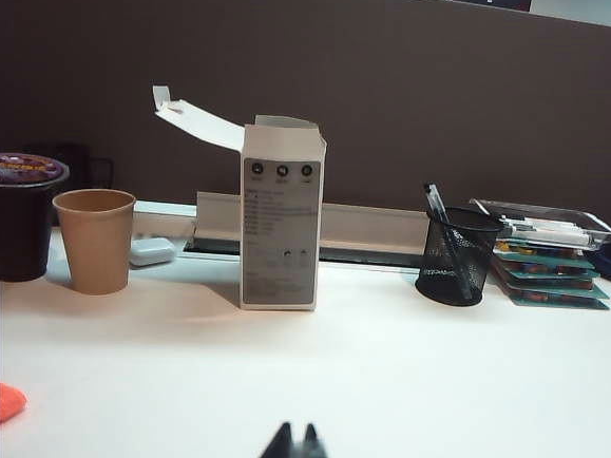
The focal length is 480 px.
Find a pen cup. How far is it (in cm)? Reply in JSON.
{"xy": [459, 243], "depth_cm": 54.8}
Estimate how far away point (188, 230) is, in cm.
69.1
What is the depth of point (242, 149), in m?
0.445
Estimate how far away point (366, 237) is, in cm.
72.9
